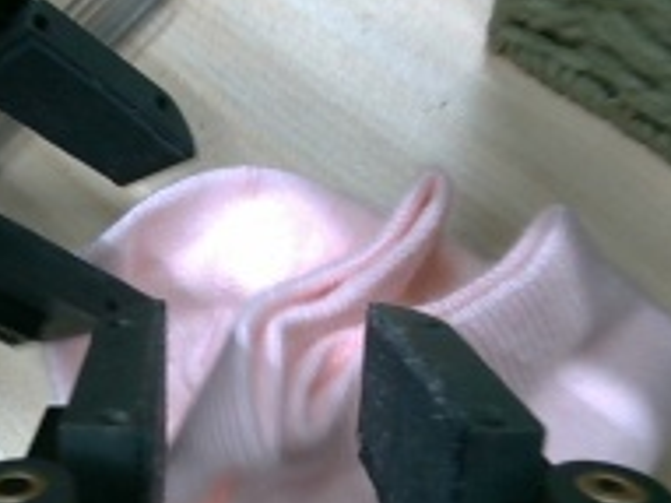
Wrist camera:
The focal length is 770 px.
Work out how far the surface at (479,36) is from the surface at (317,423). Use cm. 9.8 cm.
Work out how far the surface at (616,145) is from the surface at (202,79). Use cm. 8.9 cm.
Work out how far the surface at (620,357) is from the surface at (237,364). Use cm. 6.0 cm.
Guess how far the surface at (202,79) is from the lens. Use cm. 17.9 cm.
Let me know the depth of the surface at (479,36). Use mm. 176 mm.
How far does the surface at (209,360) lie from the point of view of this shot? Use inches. 5.3 in.
